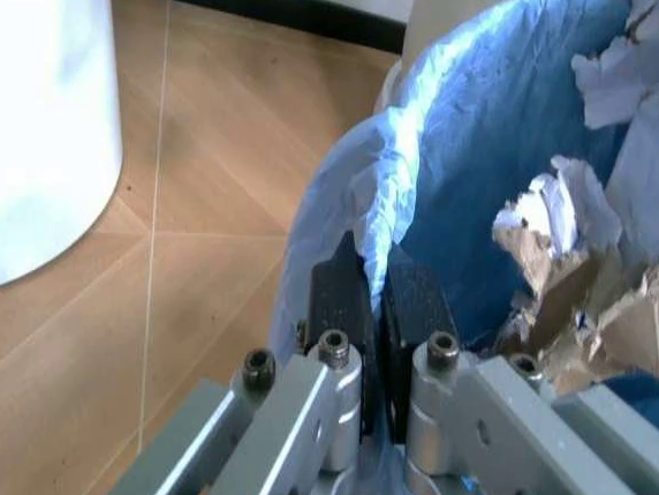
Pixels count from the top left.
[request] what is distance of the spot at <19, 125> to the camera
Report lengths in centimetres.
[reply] 33.4 centimetres
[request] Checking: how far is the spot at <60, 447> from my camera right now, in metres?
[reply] 0.366 metres
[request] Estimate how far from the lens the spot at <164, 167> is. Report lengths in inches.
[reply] 22.1 inches
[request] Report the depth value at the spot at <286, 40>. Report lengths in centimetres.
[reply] 81.1 centimetres
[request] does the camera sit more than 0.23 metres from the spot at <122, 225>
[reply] yes
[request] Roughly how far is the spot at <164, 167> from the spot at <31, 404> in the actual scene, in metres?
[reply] 0.283 metres
